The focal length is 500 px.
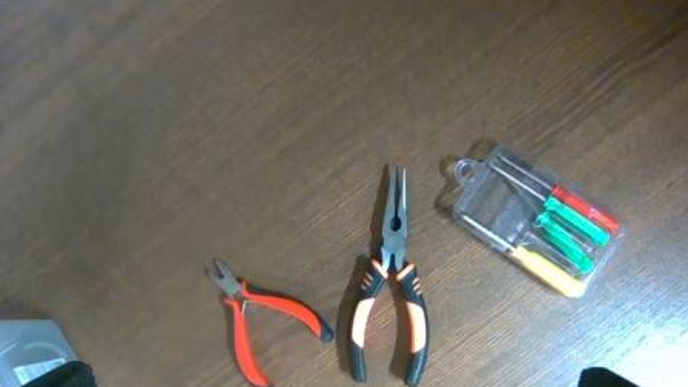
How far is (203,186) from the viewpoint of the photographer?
41.7cm

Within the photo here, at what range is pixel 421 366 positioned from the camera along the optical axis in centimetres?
36.7

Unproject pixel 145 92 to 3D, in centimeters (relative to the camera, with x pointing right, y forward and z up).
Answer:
(-17.4, 43.5, 8.8)

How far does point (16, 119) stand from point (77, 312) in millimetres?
184

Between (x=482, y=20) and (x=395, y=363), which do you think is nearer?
(x=395, y=363)

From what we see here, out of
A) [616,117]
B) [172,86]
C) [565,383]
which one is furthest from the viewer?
[172,86]

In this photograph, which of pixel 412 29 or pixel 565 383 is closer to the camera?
pixel 565 383

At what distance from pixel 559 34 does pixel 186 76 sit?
0.317 meters

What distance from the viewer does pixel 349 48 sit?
42.7 cm

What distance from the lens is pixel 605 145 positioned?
0.398 m

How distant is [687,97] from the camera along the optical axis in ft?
1.309

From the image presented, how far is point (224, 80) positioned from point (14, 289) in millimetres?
253

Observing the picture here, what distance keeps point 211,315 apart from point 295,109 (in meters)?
0.183

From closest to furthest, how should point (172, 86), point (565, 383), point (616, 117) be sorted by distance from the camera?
point (565, 383) < point (616, 117) < point (172, 86)

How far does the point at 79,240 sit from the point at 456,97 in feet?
1.113

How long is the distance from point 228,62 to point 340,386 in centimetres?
28.5

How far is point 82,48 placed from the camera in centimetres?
44.6

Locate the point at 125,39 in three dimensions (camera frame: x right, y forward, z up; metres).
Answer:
(-0.196, 0.445, 0.138)

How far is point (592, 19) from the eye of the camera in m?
0.416

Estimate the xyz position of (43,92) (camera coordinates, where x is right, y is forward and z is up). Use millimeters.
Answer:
(-269, 442, 90)

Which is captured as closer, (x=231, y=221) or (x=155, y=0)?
(x=231, y=221)

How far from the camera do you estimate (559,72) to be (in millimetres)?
410

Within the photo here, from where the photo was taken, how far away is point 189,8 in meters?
0.445
